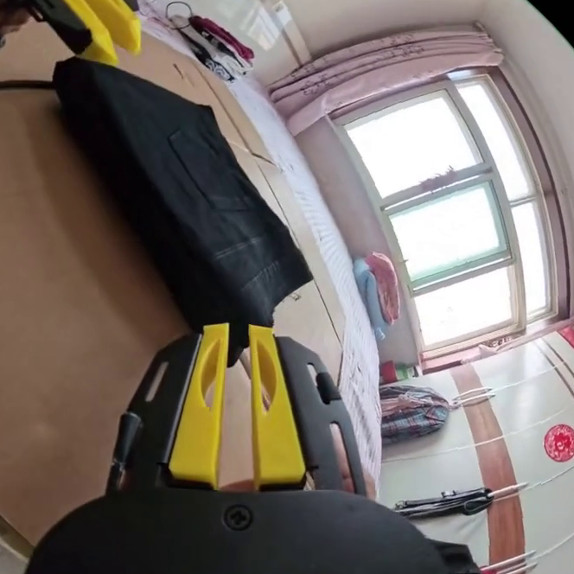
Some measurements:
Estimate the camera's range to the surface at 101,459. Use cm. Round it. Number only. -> 17
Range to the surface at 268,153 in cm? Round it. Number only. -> 144
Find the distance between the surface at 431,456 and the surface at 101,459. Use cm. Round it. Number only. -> 355
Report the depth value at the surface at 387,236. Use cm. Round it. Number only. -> 402
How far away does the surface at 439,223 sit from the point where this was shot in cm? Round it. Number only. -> 403
